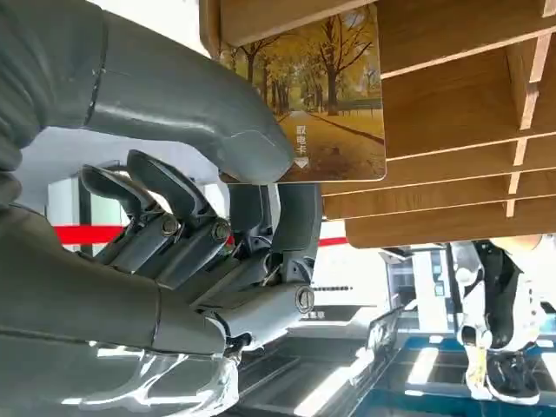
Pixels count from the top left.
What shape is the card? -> Rectangular with rounded corners
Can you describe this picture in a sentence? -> A dark grey robotic hand is next to a card with an autumn tree scene by a slotted wooden rack, with another robot and a shiny surface in the background.
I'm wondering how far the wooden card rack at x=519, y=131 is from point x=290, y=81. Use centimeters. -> 10.1cm
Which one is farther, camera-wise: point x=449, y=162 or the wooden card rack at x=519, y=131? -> point x=449, y=162
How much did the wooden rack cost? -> The photo can't tell me that.
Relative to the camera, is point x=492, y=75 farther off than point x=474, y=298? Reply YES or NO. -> NO
